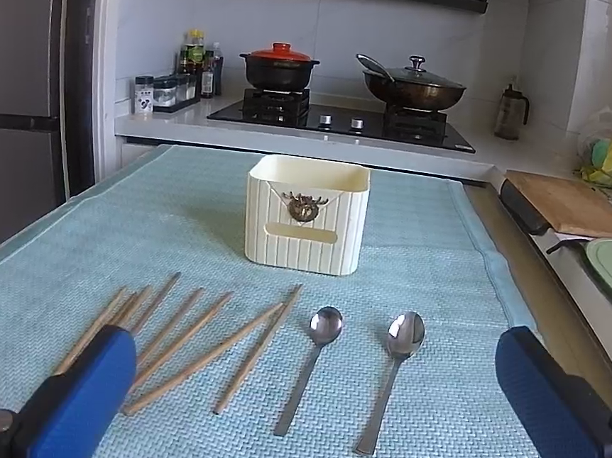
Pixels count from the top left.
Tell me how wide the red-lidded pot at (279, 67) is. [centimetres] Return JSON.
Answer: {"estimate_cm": 20.7}
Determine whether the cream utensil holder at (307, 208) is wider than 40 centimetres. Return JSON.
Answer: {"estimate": false}
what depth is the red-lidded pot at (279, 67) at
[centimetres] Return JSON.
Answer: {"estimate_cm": 127.1}
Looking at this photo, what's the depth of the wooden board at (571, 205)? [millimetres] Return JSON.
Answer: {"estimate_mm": 731}
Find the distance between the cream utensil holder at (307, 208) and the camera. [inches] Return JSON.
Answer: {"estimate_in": 22.3}
